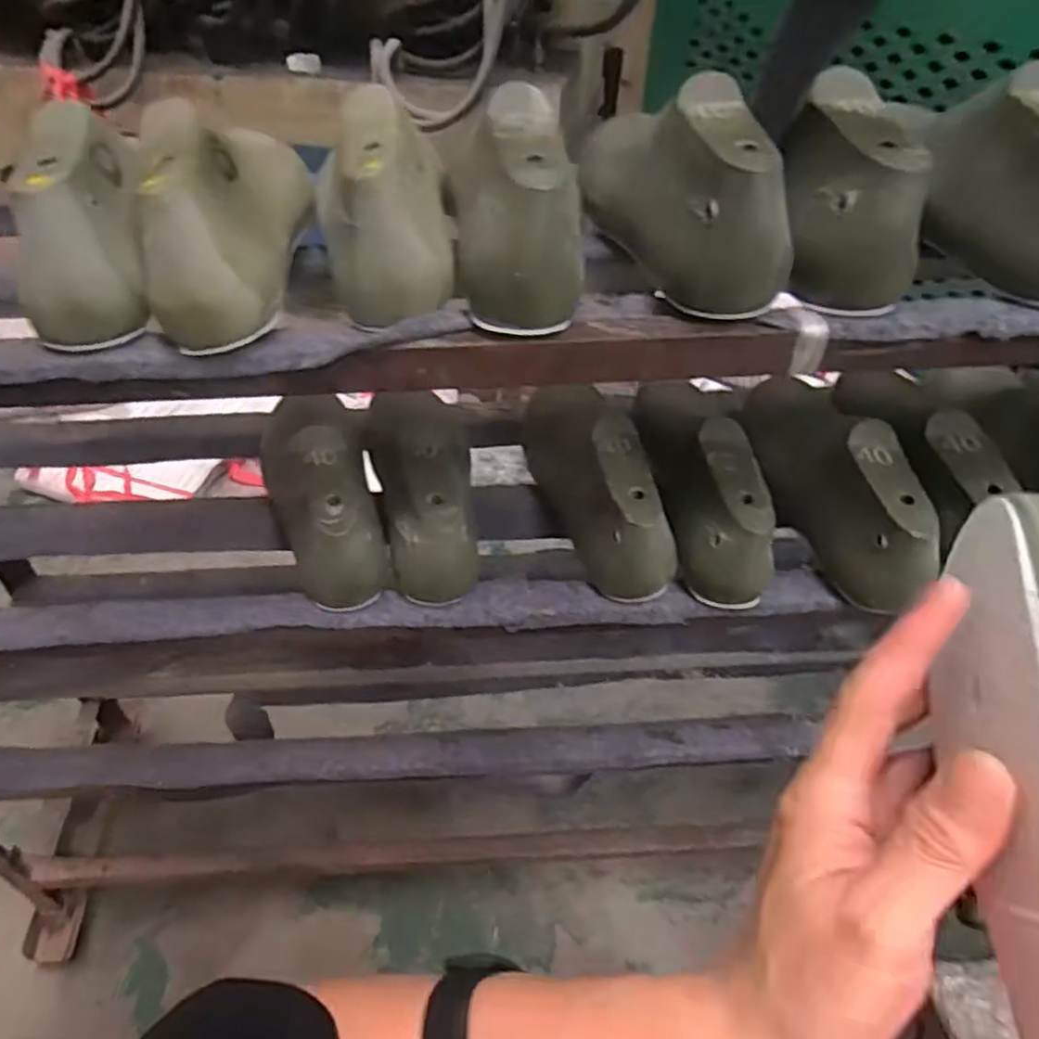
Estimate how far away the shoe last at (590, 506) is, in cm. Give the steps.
Opposite edges: (551, 386), (656, 598)
True span ≈ 18.7 cm
Apparent span = √((656 - 551)² + (598 - 386)²) = 237 px
Focal length ≈ 730 px
Distance from the camera = focal length × true span / apparent span = 730 × 18.7 / 237 = 57.6 cm
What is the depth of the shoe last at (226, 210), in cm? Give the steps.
Opposite edges: (185, 98), (185, 354)
True span ≈ 13.8 cm
Apparent span = 354 - 98 = 256 px
Distance from the camera = focal length × true span / apparent span = 730 × 13.8 / 256 = 39.4 cm
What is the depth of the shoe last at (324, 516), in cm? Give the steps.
Opposite edges: (297, 396), (350, 610)
True span ≈ 17.3 cm
Apparent span = √((350 - 297)² + (610 - 396)²) = 220 px
Distance from the camera = focal length × true span / apparent span = 730 × 17.3 / 220 = 57.4 cm
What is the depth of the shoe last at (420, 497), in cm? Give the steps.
Opposite edges: (405, 392), (451, 602)
True span ≈ 17.2 cm
Apparent span = √((451 - 405)² + (602 - 392)²) = 215 px
Distance from the camera = focal length × true span / apparent span = 730 × 17.2 / 215 = 58.4 cm
